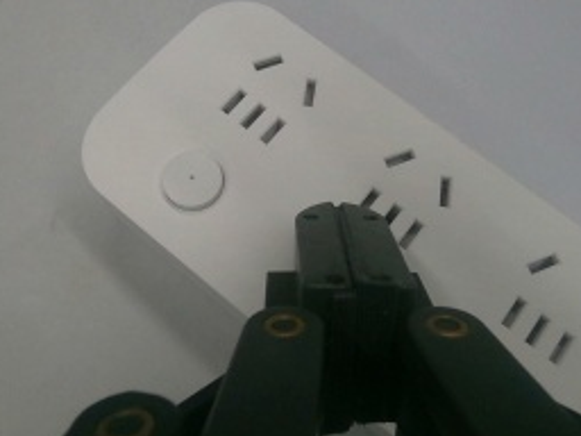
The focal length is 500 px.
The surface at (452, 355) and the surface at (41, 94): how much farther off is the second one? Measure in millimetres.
90 mm.
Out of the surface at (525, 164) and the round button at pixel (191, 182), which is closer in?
The round button at pixel (191, 182).
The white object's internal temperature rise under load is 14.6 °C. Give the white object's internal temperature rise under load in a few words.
14.6 °C
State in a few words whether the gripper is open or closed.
Closed
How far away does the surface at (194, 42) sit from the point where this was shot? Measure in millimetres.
129 mm.
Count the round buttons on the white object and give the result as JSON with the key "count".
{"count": 1}
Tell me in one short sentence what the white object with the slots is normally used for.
It is normally used to supply electricity to several plugged-in devices.
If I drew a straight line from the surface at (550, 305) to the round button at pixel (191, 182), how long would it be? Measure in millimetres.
88 mm.
